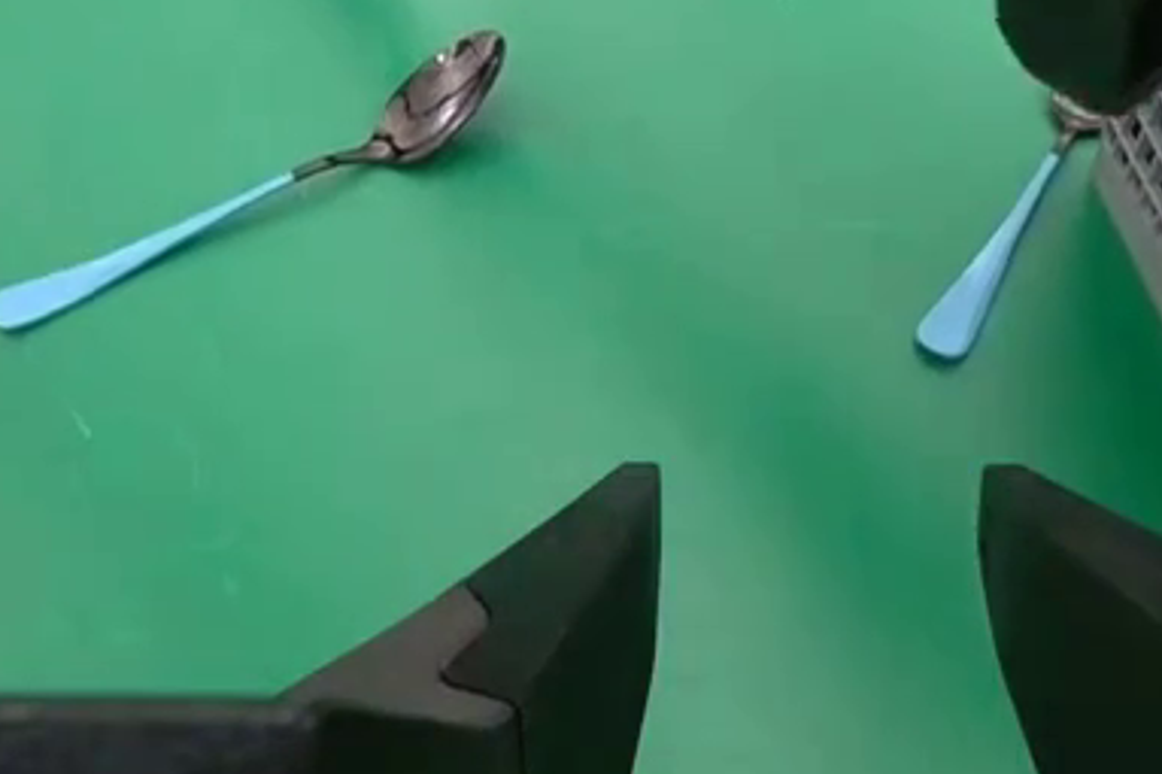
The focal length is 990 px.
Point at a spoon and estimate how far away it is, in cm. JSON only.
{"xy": [438, 95], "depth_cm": 36.1}
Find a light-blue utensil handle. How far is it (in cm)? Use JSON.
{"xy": [53, 292], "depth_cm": 34.0}
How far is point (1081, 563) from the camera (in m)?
0.081
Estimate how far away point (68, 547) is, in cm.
28.6
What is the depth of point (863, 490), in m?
0.288
